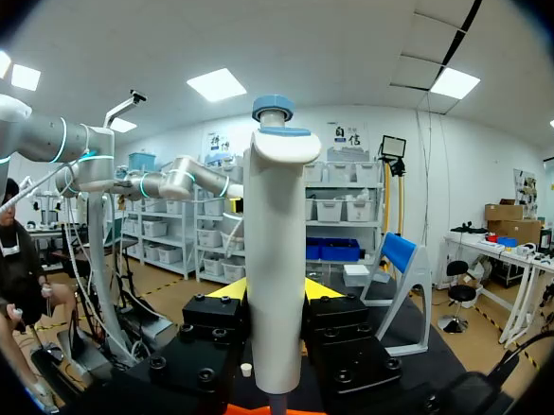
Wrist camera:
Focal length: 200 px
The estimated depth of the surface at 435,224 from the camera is 219.7 centimetres.
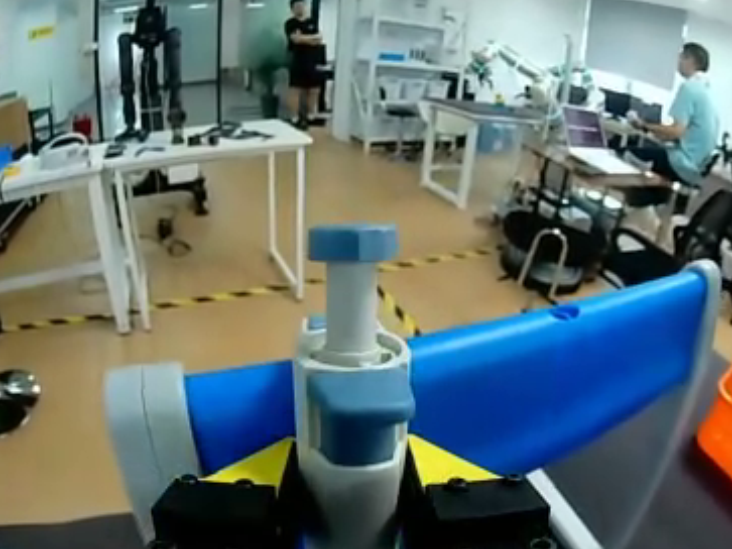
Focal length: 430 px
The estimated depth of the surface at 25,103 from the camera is 230.8 centimetres.
